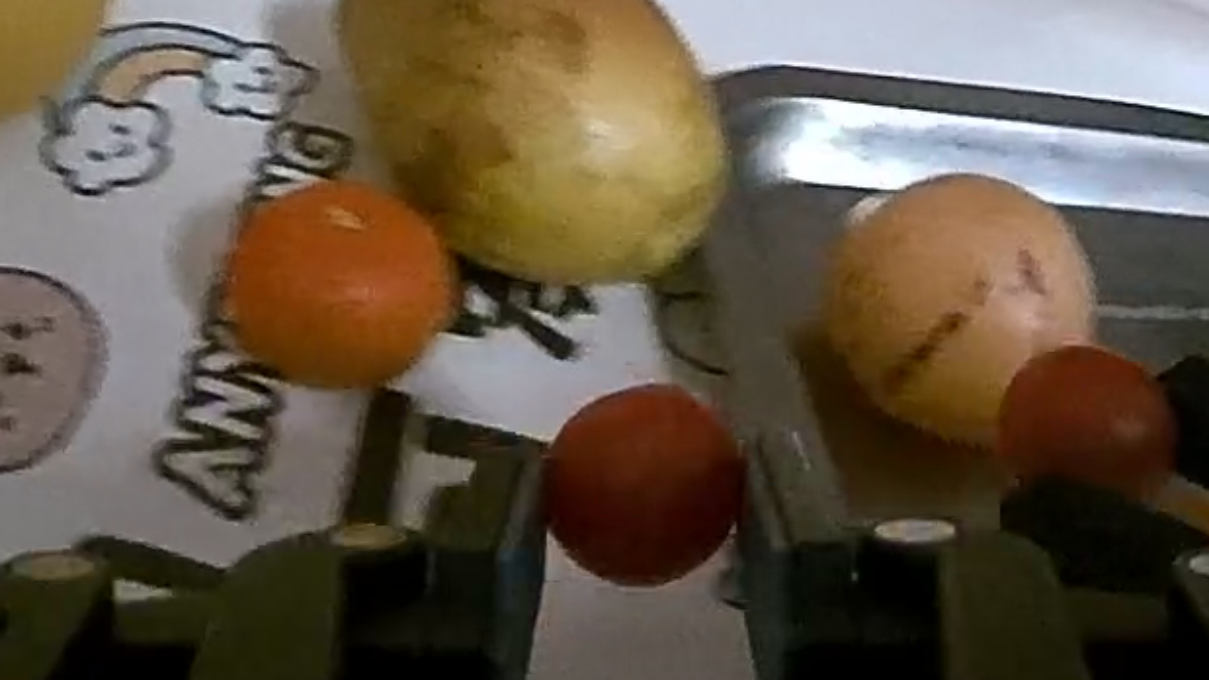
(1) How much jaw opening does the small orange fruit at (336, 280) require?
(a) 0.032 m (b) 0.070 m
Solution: a
